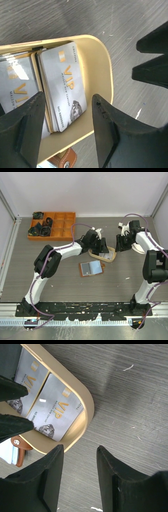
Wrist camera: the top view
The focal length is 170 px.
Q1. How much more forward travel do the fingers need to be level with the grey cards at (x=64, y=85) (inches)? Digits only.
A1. 1.0

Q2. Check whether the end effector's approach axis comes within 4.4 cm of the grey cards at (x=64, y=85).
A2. yes

